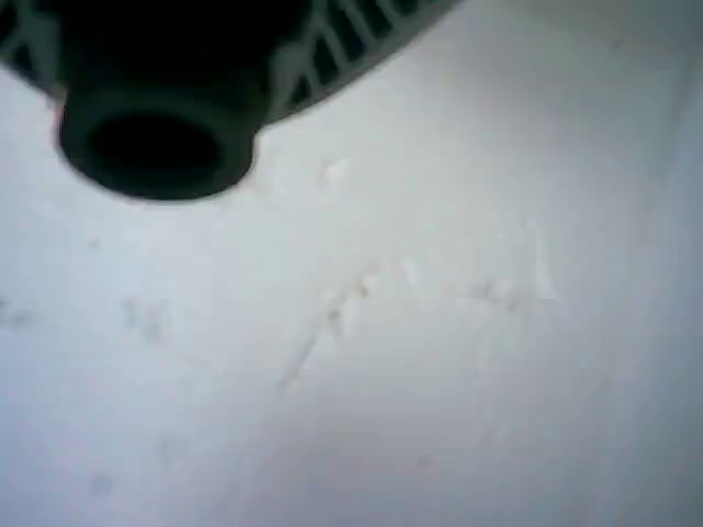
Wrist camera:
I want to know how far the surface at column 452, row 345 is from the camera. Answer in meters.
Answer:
Estimated at 0.235 metres.
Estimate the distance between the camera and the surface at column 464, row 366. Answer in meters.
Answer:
I'd say 0.237 metres.
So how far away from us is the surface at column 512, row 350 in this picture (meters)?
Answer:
Roughly 0.238 metres.
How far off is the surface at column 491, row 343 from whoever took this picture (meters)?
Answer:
Looks like 0.236 metres.
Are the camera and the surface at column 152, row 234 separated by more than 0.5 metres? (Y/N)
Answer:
N.
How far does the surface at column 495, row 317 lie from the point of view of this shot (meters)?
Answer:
Looks like 0.234 metres.
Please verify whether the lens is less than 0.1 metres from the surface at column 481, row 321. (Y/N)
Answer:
N.
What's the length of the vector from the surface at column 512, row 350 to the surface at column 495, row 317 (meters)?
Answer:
Around 0.019 metres, point to point.
